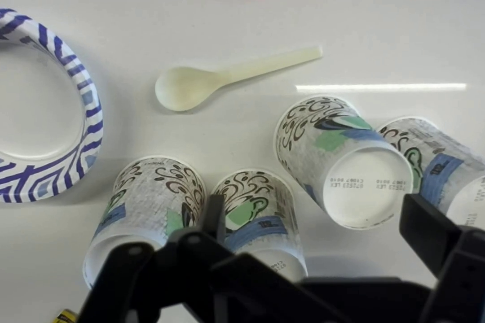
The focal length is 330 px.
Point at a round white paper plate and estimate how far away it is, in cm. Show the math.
Position in the image: (91, 103)
Endpoints: (33, 19), (33, 202)
Span in pixels = 202 − 19 = 183 px
Physical span ≈ 14.2 cm
Depth = focal length × physical span ÷ span in pixels = 330 × 14.2 ÷ 183 = 25.6 cm
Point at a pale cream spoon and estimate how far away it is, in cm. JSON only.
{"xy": [232, 75], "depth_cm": 28.5}
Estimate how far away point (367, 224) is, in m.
0.218
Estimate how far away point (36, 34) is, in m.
0.233
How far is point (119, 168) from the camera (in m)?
0.310
